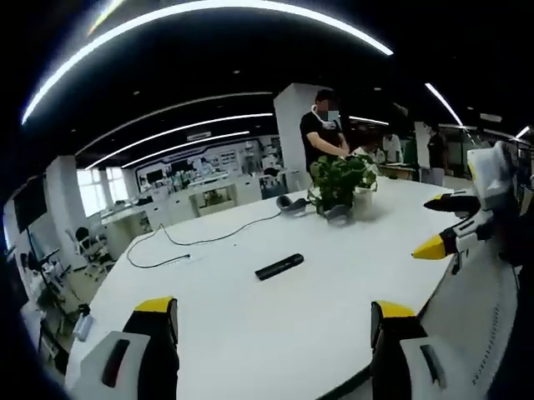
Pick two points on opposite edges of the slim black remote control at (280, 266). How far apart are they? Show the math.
True size ~ 14.7 cm
Endpoints: (257, 277), (303, 256)
Apparent size = sqrt((303 - 257)**2 + (277 - 256)**2) = 51 px
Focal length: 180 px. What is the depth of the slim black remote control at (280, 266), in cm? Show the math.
Depth = focal length * true size / apparent size = 180 * 14.7 / 51 = 51.9 cm
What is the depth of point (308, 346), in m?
0.25
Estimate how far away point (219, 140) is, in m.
3.96
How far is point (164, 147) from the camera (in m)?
3.57
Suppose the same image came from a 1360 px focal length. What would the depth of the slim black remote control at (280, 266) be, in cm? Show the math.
Depth = focal length * true size / apparent size = 1360 * 14.7 / 51 = 392.0 cm
